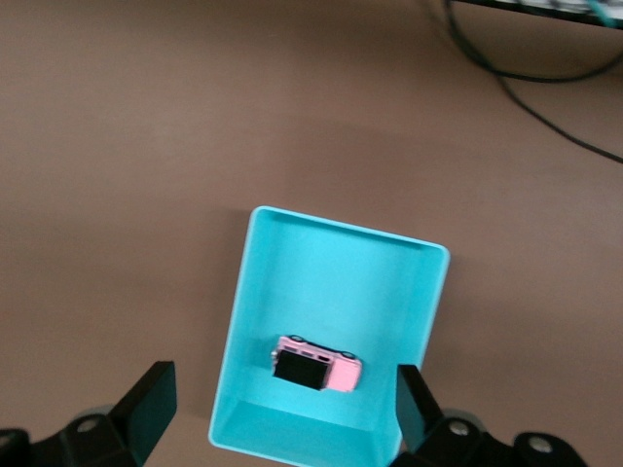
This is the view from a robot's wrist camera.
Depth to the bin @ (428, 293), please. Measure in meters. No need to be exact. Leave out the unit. 0.47
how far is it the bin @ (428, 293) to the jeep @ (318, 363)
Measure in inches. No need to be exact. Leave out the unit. 7
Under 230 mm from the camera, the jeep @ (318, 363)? No.
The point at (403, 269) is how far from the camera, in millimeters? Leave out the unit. 542
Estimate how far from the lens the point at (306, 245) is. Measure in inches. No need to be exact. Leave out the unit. 22
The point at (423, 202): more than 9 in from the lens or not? Yes.
